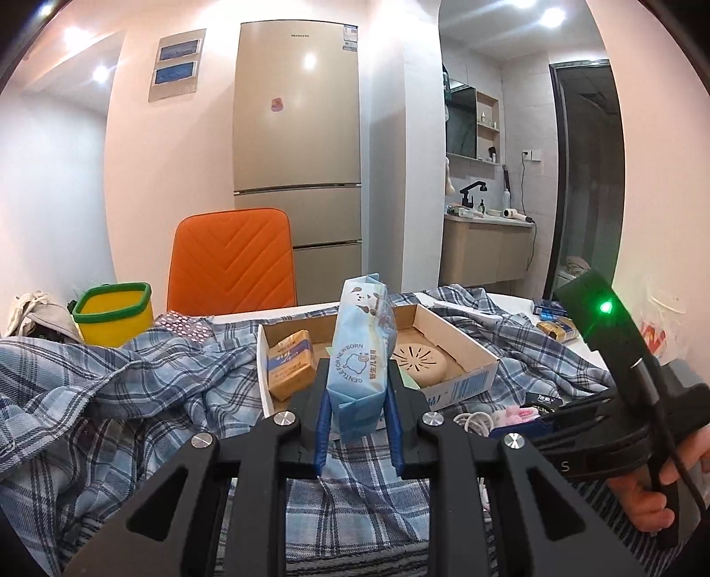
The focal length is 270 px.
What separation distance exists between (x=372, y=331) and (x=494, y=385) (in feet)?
0.809

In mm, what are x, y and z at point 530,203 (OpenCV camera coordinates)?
(1362, -716, 1696)

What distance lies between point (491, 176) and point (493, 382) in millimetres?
2101

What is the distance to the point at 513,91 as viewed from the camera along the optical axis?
1486mm

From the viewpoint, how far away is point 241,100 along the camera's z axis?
0.790m

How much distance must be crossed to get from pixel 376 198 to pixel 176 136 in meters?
1.274

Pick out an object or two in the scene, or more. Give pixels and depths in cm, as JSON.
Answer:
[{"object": "pale blue tissue pack", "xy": [362, 351], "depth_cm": 10.5}]

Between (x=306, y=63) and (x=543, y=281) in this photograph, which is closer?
(x=306, y=63)

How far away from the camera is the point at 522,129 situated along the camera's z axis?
5.139ft

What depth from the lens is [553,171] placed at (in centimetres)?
143.2

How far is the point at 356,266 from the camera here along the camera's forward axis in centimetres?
121.0

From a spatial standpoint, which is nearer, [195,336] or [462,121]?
[195,336]

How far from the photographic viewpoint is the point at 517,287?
194.8 cm

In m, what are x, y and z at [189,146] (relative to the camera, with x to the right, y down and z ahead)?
(-0.932, -0.849, 1.163)

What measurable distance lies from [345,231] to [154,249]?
1175 millimetres

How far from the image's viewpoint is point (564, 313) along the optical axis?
0.434m

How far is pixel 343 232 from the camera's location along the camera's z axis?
3.714 ft

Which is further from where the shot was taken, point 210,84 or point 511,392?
point 210,84
